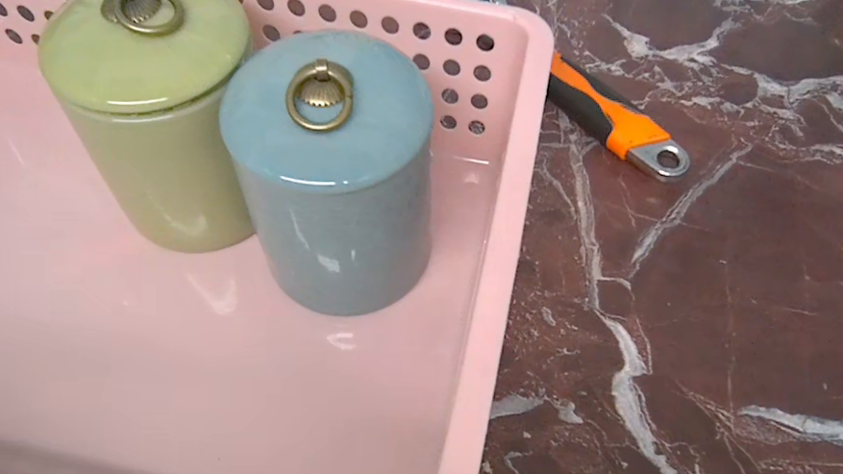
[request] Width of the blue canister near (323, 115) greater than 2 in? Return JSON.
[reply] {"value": true}
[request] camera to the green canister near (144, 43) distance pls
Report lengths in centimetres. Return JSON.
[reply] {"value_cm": 24.2}
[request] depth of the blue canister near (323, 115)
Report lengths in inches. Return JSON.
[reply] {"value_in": 9.1}
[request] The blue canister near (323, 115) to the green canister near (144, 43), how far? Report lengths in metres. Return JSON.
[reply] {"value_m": 0.076}
